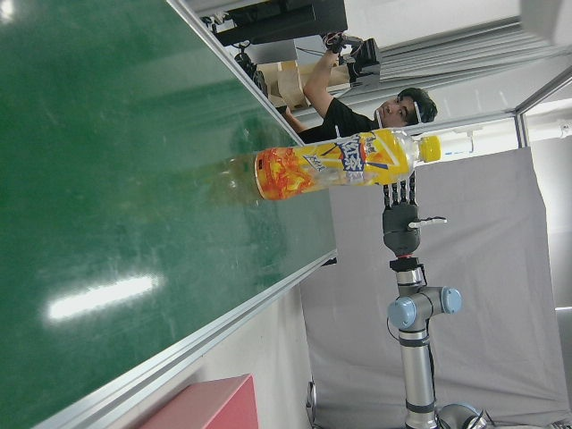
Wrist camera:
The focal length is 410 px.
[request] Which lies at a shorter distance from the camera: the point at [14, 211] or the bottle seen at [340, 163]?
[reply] The point at [14, 211]
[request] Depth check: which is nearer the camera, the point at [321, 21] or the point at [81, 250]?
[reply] The point at [81, 250]
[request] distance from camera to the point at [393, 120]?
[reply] 1686 mm
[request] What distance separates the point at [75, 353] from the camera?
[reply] 178 mm
